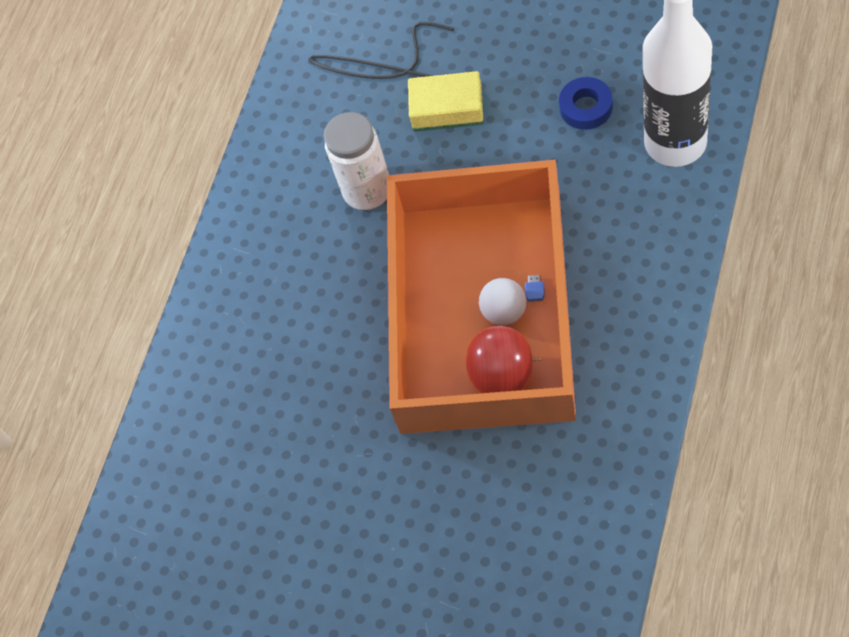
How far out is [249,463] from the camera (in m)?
1.696

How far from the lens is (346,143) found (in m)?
1.714

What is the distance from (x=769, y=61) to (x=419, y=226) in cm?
141.4

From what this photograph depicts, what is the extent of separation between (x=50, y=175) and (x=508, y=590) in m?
1.834

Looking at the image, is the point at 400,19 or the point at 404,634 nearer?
the point at 404,634

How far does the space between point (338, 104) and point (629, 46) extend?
1.242 ft

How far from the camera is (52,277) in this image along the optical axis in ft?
9.760

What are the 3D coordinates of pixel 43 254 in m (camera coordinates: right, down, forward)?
(-0.774, -0.131, 3.003)

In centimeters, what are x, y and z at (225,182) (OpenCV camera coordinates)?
(-25.2, -17.3, 187.3)

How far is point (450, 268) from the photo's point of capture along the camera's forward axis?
1.768 m

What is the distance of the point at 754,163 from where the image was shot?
112.73 inches

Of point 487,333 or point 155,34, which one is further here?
point 155,34

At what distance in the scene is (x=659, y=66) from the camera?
64.04 inches

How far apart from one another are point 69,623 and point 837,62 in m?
1.970

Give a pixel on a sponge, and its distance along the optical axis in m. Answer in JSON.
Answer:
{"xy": [445, 101], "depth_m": 1.837}

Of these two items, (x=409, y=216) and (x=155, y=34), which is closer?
(x=409, y=216)

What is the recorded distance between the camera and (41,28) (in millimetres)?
3270

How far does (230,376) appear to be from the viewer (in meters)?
1.748
